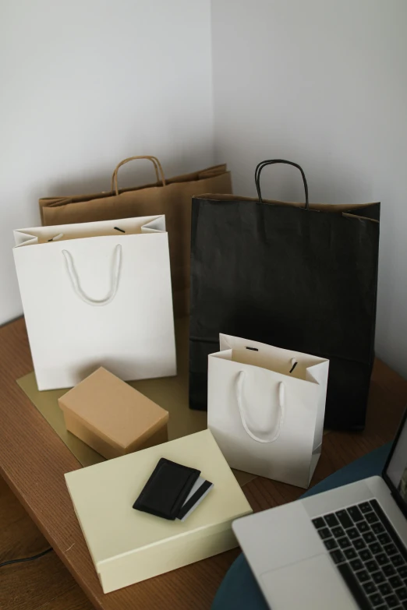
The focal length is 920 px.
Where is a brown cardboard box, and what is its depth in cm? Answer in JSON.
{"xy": [113, 415], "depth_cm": 172.5}
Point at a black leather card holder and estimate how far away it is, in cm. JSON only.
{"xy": [166, 489], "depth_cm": 155.5}
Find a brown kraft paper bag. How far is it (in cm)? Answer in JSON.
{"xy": [146, 205], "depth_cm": 192.0}
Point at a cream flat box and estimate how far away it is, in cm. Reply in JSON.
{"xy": [147, 533], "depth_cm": 150.2}
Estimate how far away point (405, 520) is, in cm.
146.6
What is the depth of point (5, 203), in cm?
195.9
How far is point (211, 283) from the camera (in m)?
1.738
